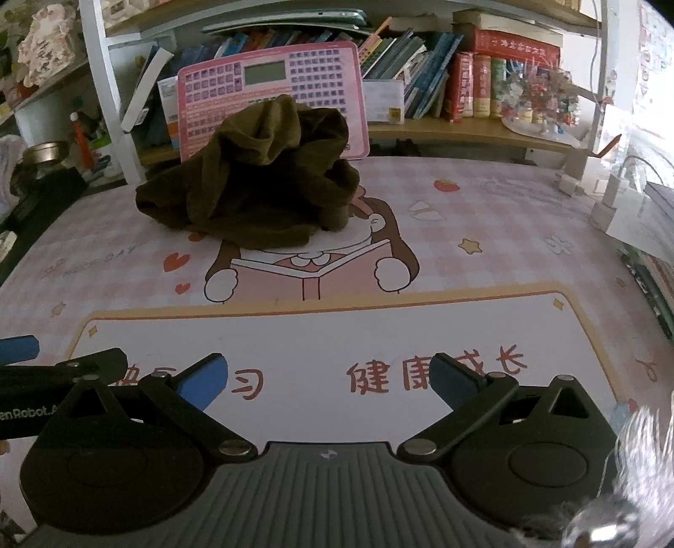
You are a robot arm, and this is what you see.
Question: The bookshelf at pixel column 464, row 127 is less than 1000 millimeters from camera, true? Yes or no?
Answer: Yes.

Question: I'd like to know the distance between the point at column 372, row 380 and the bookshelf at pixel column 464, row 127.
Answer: Roughly 504 millimeters.

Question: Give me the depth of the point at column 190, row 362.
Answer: Roughly 225 millimeters.

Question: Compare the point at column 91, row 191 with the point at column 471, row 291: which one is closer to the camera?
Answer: The point at column 471, row 291.

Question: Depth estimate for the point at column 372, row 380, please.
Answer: Roughly 205 millimeters.

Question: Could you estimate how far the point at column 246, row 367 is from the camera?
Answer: Roughly 220 millimeters.

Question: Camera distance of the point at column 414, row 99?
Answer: Roughly 489 millimeters.

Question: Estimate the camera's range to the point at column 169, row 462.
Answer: Roughly 47 millimeters.

